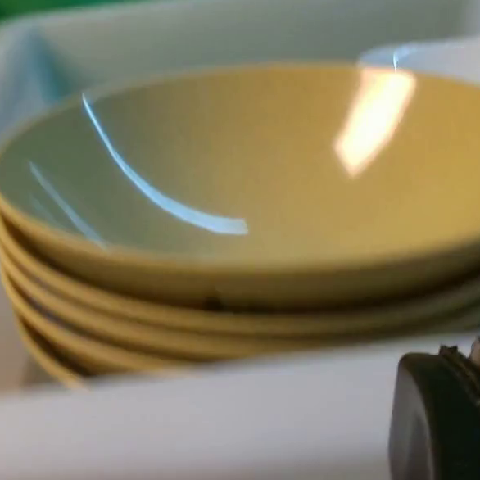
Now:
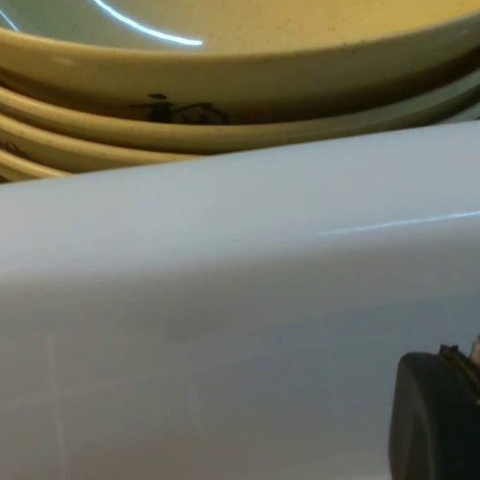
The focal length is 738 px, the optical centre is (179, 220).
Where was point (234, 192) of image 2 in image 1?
[285, 396]
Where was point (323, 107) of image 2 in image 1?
[360, 303]
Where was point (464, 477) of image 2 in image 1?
on the gripper
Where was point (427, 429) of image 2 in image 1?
on the gripper
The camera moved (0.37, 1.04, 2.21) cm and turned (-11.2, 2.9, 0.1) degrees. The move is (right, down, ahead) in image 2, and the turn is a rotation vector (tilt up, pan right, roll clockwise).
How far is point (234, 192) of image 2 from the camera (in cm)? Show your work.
Match in image 1: (285, 396)
Lens distortion: small
With the camera's turn undone = (285, 396) rotated by (11.2, -2.9, -0.1) degrees = (245, 248)
Shift in y = 248 - 192 = 56 px
Pixels from centre = 248 - 220 = 28 px
Depth = (focal length * move down - pixels from centre * move ahead) / shift = (738 * 1.04 - 28 * 2.21) / 56 = (767.52 - 61.88) / 56 = 705.64 / 56 = 12.6 cm
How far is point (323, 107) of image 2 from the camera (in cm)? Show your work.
Match in image 1: (360, 303)
Lens distortion: small
With the camera's turn undone = (360, 303) rotated by (11.2, -2.9, -0.1) degrees = (320, 158)
Shift in y = 158 - 107 = 51 px
Pixels from centre = 158 - 220 = -62 px
Depth = (focal length * move down - pixels from centre * move ahead) / shift = (738 * 1.04 - (-62) * 2.21) / 51 = (767.52 - (-137.02)) / 51 = 904.54 / 51 = 17.7 cm
